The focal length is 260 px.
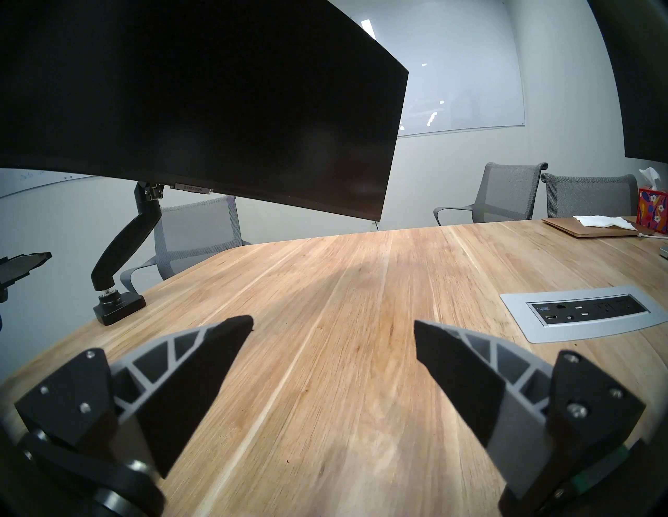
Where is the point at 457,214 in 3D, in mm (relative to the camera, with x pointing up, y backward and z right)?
(364, -2310, 1191)

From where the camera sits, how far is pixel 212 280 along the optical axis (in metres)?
0.614

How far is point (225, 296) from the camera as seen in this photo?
0.504m

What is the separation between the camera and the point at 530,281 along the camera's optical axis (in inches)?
15.06

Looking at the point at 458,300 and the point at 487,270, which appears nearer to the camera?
the point at 458,300

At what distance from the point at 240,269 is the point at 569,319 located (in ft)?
2.196

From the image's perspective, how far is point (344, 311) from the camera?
1.281ft

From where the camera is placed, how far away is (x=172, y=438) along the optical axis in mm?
59

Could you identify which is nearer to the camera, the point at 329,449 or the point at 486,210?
the point at 329,449

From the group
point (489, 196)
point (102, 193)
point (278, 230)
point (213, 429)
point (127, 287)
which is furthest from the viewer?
point (278, 230)

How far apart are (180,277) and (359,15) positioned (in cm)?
272.6

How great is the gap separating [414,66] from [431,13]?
54.0 cm

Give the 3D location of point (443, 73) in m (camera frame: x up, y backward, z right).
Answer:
(1.588, -2.006, 0.999)

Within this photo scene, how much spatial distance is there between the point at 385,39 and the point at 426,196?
1.492m

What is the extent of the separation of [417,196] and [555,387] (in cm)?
255.7

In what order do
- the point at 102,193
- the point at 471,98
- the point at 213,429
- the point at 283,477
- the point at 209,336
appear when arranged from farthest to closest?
the point at 471,98
the point at 102,193
the point at 213,429
the point at 283,477
the point at 209,336

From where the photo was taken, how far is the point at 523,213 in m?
1.091

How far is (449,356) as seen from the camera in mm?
85

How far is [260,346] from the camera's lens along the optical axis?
0.333 metres

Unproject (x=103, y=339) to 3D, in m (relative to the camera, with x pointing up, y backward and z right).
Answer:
(-0.155, -0.388, -0.407)

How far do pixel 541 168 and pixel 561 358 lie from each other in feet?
4.471

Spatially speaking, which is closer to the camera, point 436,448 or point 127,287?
point 436,448

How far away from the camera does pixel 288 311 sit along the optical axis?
0.415 m
